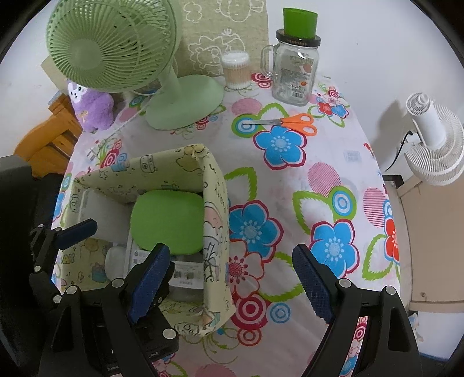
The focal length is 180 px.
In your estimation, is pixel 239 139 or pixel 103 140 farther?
pixel 103 140

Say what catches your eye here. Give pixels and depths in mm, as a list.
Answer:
- jar mug (293, 75): 231 mm

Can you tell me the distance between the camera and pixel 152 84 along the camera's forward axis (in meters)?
0.367

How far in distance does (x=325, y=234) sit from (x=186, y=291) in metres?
0.191

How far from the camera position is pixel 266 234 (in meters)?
0.217

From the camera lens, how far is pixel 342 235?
0.202 m

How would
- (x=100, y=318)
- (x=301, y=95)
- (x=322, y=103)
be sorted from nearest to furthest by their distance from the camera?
(x=100, y=318), (x=301, y=95), (x=322, y=103)

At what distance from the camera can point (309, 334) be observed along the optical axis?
0.526ft

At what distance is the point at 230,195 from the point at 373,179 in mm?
236

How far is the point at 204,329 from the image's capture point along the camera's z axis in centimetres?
10.0

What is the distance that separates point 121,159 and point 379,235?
1.528 feet

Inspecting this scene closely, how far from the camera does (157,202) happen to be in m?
0.194

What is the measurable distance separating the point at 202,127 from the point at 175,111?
0.069 metres

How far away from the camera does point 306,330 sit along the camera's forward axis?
0.164 meters

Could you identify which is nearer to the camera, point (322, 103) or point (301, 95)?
point (301, 95)

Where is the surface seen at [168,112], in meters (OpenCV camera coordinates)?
(-0.120, -0.166, 0.302)

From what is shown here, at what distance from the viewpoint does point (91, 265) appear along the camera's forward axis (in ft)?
0.580

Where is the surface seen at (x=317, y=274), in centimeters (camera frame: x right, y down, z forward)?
(4.6, 4.0, 8.0)
